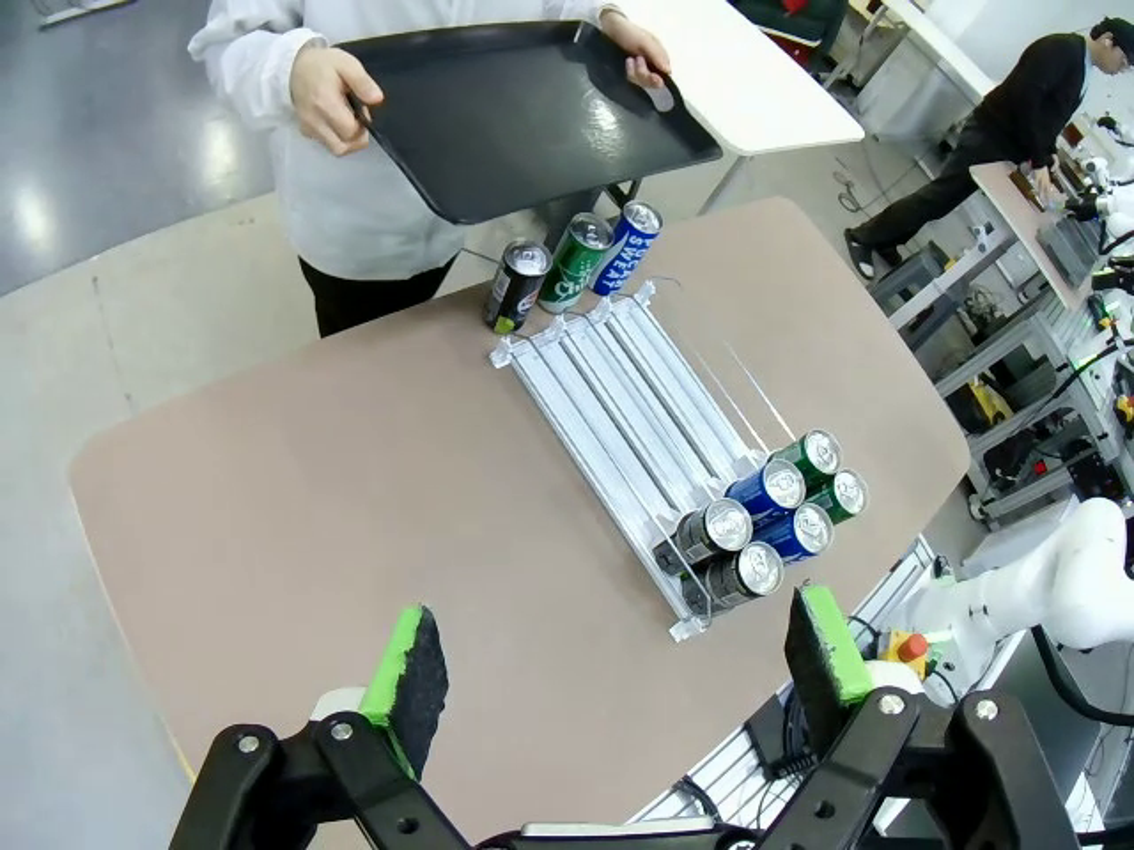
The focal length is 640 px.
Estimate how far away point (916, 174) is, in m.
3.464
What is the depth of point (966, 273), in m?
2.074
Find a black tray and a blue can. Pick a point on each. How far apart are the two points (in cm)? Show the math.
Black tray: at (502, 119), depth ~ 58.5 cm
Blue can: at (769, 494), depth ~ 59.8 cm
Difference in the image plane ~ 45.4 cm
Depth difference = 59.8 - 58.5 = 1.3 cm
Straight-line distance = sqrt(difference in the image plane**2 + depth difference**2) = sqrt(45.4**2 + 1.3**2) = 45.4 cm
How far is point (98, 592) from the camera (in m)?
1.155
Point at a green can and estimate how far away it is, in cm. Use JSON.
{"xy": [844, 496], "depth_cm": 63.1}
